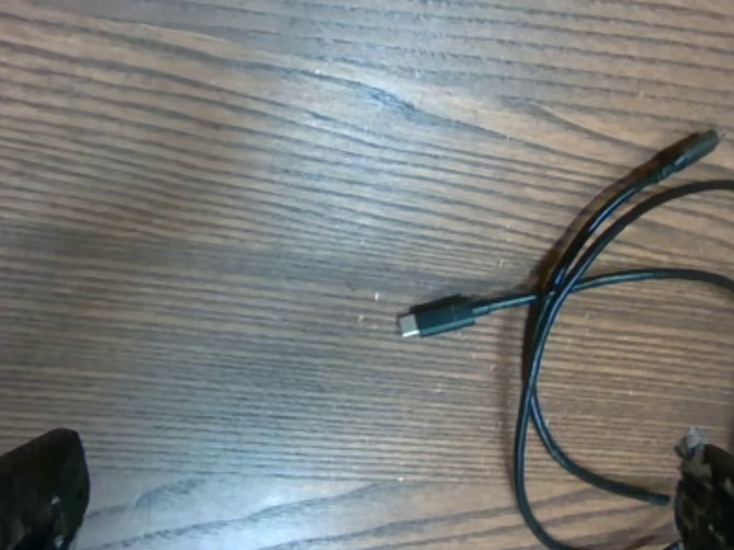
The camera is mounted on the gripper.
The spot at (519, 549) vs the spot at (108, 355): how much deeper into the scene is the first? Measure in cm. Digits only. 5.0
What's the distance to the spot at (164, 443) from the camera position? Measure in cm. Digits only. 23.8
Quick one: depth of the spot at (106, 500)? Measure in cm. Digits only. 23.9
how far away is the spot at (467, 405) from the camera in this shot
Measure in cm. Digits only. 26.0
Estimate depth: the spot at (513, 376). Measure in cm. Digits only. 26.2
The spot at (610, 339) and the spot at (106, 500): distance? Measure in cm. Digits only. 21.9
